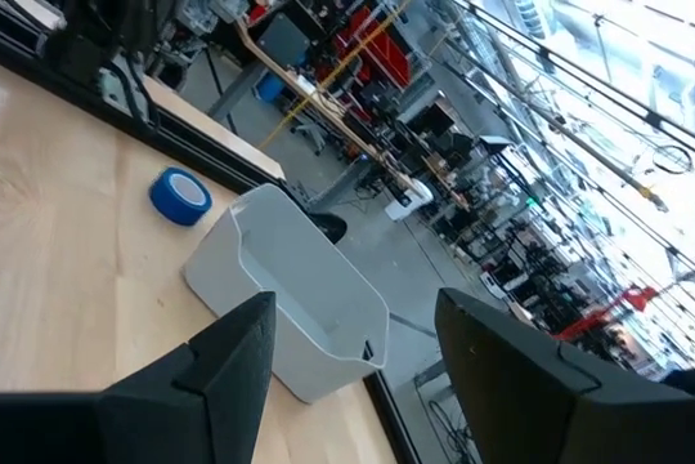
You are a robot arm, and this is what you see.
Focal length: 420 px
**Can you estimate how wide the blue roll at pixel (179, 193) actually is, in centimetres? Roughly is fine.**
Around 6 cm, I'd say.

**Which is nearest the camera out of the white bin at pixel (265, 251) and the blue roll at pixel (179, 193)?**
The blue roll sits closer.

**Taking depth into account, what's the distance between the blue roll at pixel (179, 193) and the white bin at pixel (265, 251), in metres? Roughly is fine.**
Straight line: 0.12 m.

